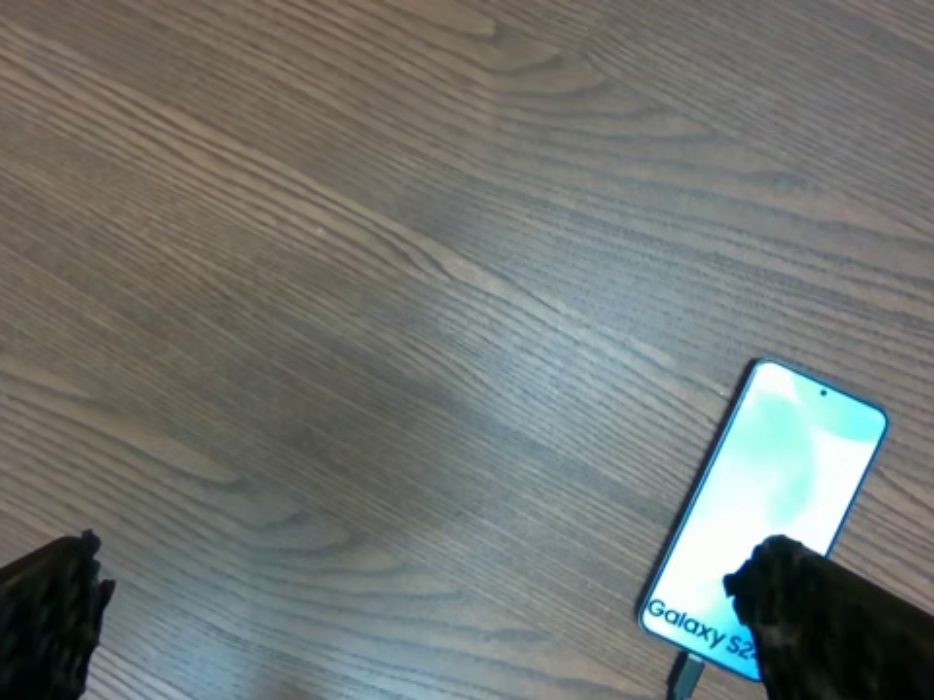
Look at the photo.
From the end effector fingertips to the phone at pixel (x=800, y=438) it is 314 mm.
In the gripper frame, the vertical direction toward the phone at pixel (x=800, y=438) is down.
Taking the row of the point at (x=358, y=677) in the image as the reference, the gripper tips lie above it.
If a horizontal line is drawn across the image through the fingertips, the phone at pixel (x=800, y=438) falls above it.
